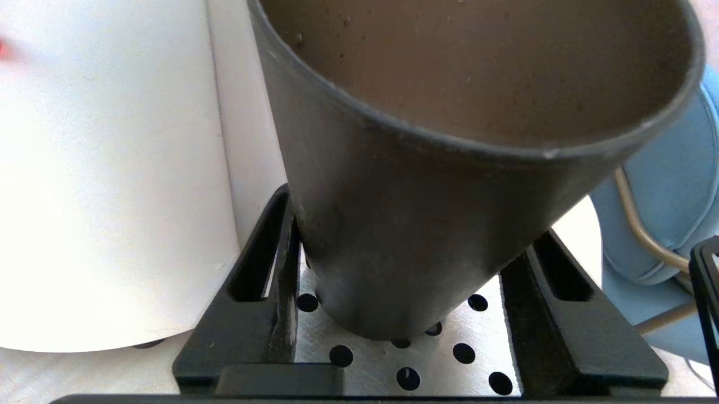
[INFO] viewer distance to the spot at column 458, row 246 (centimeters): 7
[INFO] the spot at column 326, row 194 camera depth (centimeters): 7
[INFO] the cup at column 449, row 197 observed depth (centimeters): 5
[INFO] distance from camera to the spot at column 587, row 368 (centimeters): 7
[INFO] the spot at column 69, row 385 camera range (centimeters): 16
